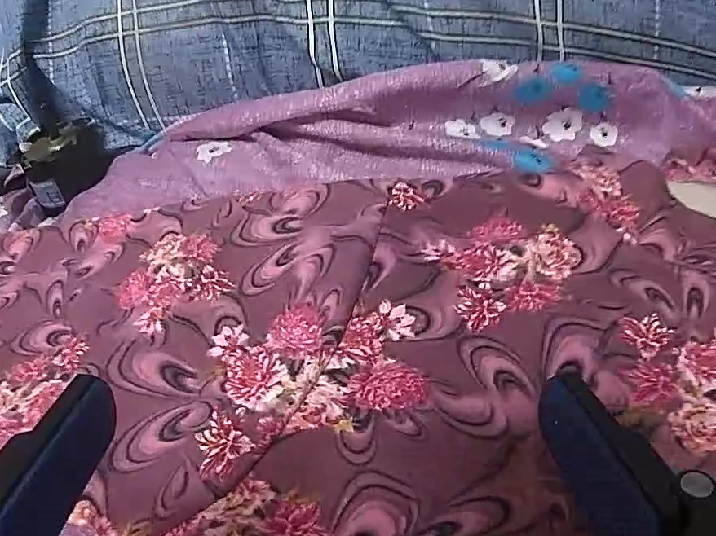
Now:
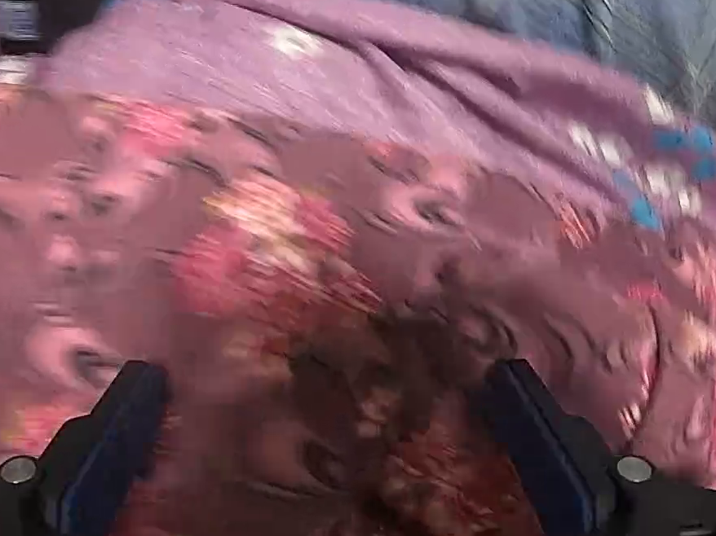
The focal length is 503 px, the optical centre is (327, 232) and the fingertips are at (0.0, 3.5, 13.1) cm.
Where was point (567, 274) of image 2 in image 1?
[383, 229]
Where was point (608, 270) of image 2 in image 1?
[444, 218]
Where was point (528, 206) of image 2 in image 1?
[361, 196]
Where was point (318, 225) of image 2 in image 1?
[193, 249]
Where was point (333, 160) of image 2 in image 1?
[215, 214]
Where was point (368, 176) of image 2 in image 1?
[238, 217]
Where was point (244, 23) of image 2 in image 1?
[182, 150]
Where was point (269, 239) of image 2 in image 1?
[163, 264]
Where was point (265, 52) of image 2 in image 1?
[191, 164]
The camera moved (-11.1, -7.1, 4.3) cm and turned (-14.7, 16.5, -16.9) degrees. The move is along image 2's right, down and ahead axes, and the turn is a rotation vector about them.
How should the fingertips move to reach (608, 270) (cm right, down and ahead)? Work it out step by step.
In image 1: (444, 218)
Lens distortion: too large to triangulate
Estimated depth ~ 16.6 cm
Right of the camera ~ 10.5 cm
Down from the camera ~ 1.4 cm
From the fingertips = (right, down, depth) - fingertips = (10.5, 1.4, 16.6) - (0.0, 3.5, 13.1) = (10.5, -2.1, 3.5) cm
Is that point where the fingertips would close? no
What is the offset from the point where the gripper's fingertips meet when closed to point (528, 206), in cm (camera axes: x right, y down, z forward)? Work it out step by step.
In image 1: (361, 196)
Lens distortion: small
Without the rotation = (361, 196) rotated by (14.7, -16.5, 16.9) degrees = (244, 50)
Parallax in x = 244 - 528 = -284 px
Pixels from centre = 244 - 327 = -83 px
Depth = (focal length * move right - pixels from centre * move ahead) / parallax = (503 * (-11.1) - (-83) * 4.3) / (-284) = (-5583.3 - (-356.9)) / (-284) = -5226.4 / (-284) = 18.4 cm
Right of the camera ~ 7.8 cm
Down from the camera ~ -1.0 cm
From the fingertips = (right, down, depth) - fingertips = (7.8, -1.0, 18.4) - (0.0, 3.5, 13.1) = (7.8, -4.5, 5.3) cm
Is that point where the fingertips would close? no
